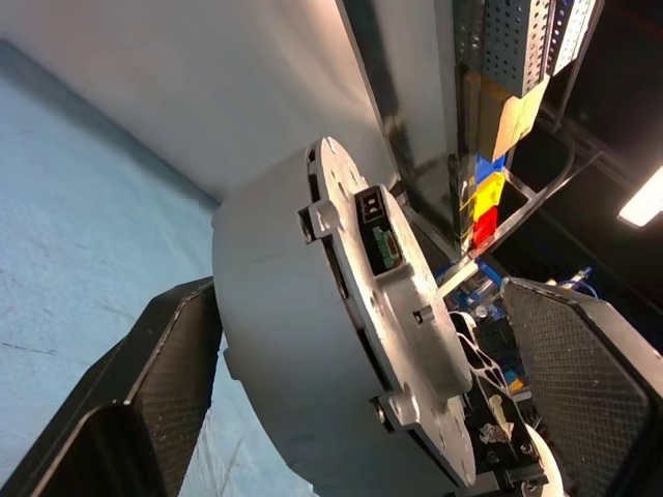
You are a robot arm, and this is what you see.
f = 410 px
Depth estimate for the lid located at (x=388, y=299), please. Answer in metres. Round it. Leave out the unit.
0.08
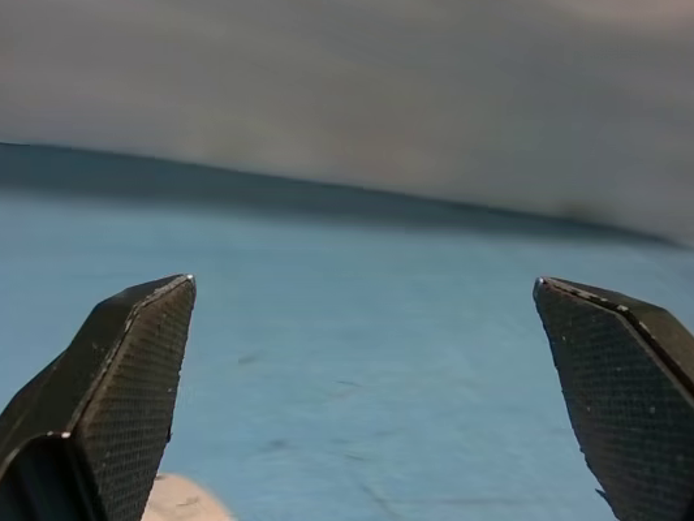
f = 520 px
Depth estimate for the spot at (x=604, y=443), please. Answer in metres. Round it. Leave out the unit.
0.08
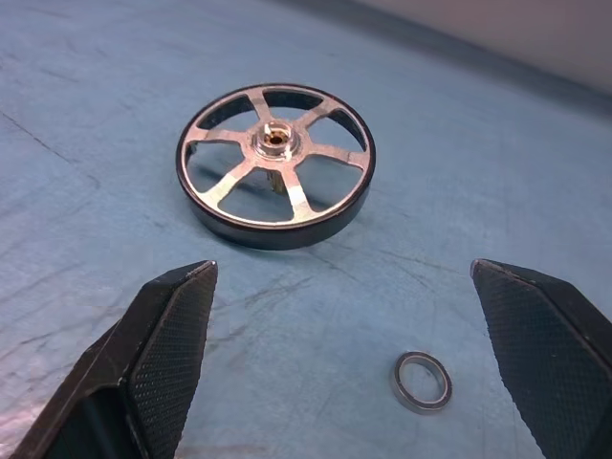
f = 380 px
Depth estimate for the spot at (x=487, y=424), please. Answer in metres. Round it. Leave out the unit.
0.12
